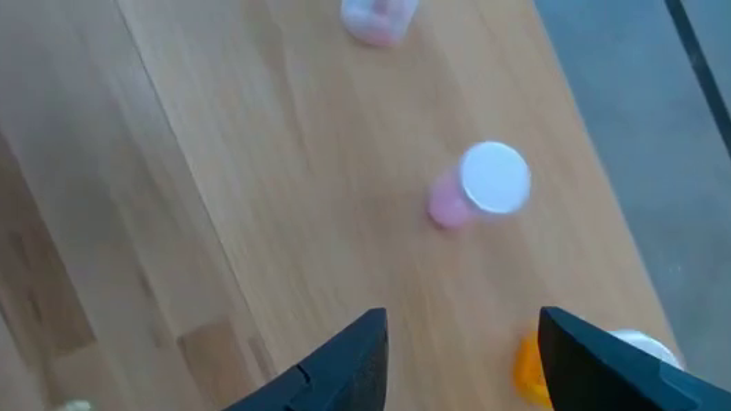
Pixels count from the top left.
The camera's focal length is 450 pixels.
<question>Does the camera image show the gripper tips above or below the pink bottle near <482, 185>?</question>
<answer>below</answer>
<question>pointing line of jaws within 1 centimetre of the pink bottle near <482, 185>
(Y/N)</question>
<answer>N</answer>
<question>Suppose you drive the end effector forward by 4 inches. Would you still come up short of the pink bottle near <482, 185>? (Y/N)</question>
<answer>N</answer>
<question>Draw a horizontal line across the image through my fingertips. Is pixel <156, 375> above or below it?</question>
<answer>below</answer>
